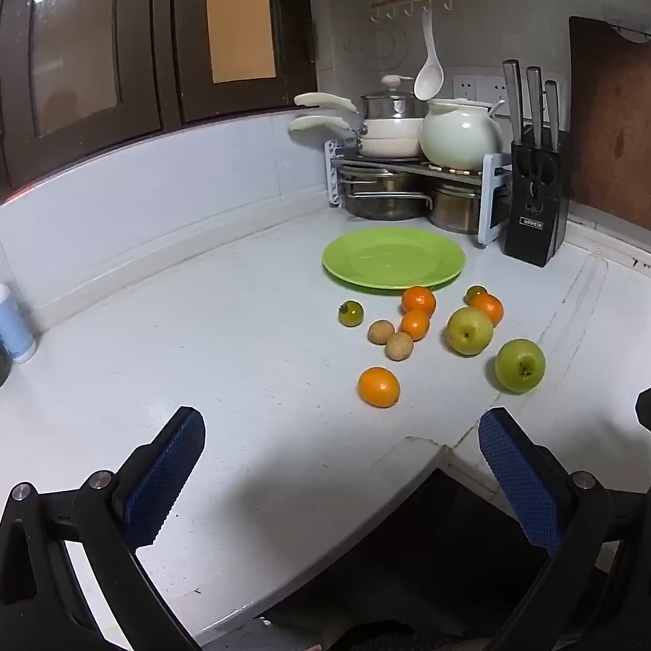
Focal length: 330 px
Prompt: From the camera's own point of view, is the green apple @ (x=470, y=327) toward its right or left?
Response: Right.

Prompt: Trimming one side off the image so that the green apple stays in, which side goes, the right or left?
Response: Left.

